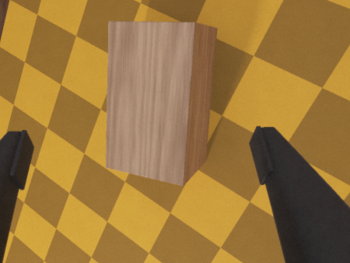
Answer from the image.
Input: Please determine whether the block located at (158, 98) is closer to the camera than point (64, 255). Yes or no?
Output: Yes.
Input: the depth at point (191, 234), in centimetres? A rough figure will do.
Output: 25
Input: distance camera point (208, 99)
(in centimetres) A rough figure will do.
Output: 21
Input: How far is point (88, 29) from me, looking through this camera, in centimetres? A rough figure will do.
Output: 24
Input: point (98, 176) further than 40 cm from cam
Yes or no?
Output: No.
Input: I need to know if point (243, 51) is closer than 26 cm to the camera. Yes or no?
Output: Yes.
